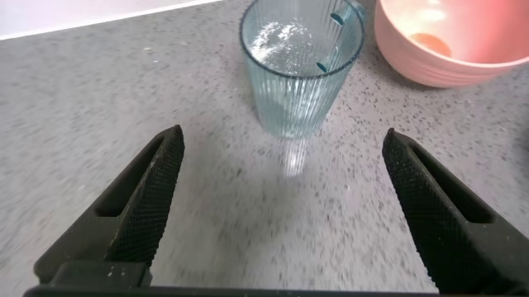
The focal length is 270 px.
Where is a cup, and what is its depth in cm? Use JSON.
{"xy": [302, 34], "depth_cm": 22.9}
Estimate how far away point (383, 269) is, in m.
0.218
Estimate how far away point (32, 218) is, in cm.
24.8
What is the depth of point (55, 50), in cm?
32.7
